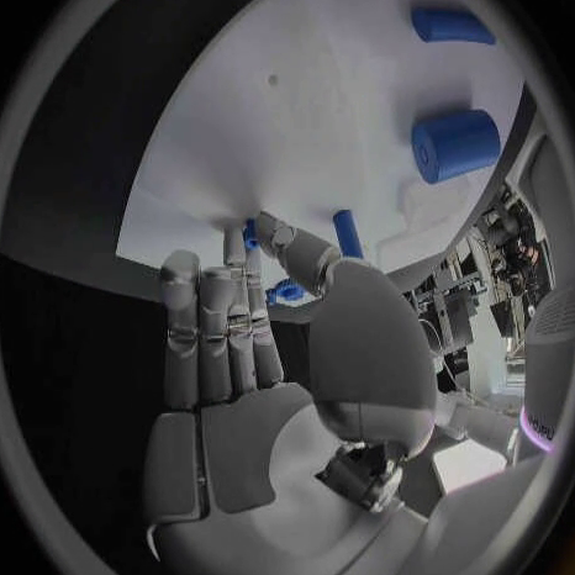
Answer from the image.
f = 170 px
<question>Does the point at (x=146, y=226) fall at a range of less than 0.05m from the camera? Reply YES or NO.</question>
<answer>NO.</answer>
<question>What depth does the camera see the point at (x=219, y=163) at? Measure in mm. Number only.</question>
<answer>78</answer>
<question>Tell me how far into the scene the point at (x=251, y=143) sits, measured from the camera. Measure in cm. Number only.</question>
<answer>7.3</answer>
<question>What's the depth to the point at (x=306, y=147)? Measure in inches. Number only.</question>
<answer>3.2</answer>
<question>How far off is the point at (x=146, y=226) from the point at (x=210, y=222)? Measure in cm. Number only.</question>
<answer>6.1</answer>
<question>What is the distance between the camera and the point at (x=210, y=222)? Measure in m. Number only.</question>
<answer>0.118</answer>
